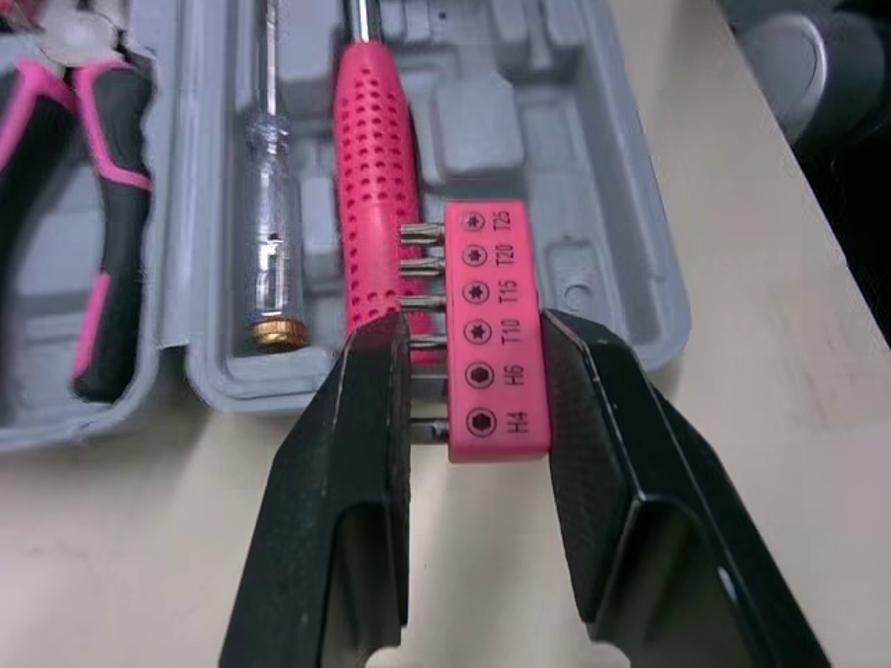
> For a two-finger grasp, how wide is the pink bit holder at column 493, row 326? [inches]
0.6 in.
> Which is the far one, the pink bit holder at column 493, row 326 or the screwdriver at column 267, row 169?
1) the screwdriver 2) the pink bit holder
1)
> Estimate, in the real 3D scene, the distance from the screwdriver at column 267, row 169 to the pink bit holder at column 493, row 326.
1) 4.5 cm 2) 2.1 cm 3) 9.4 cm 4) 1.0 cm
3)
